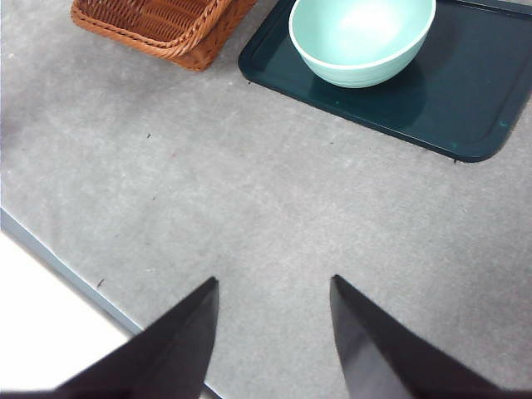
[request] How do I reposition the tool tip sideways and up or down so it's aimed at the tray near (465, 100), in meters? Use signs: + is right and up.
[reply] (0.164, 0.034)
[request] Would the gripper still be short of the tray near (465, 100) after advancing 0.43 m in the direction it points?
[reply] no
